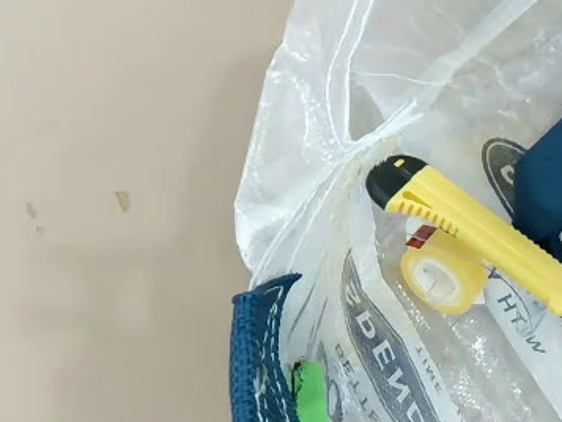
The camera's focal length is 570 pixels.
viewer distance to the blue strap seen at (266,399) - 106 millimeters
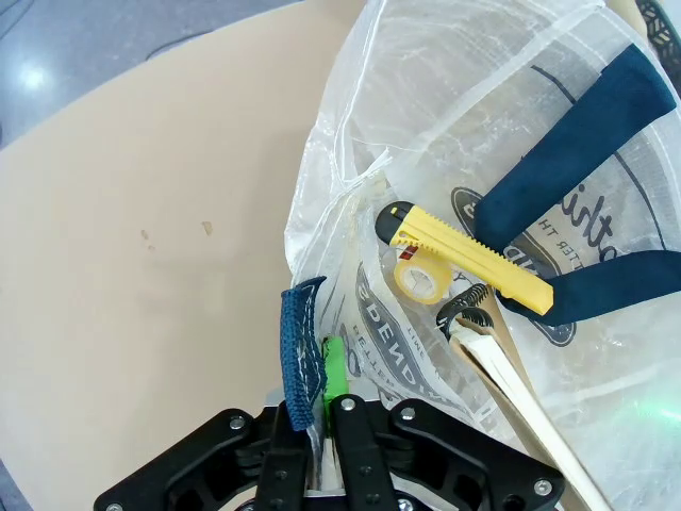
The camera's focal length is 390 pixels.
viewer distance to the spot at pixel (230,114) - 332 millimeters
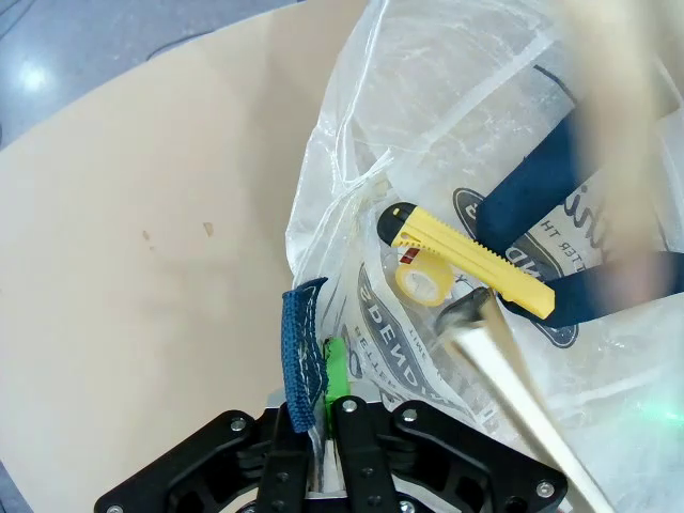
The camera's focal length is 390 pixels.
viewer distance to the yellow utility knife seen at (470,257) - 237 millimeters
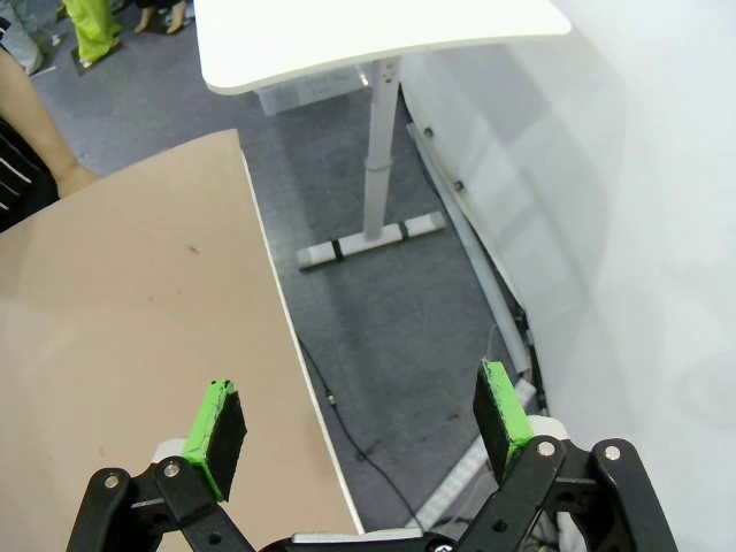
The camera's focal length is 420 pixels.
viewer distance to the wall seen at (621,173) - 682 millimeters
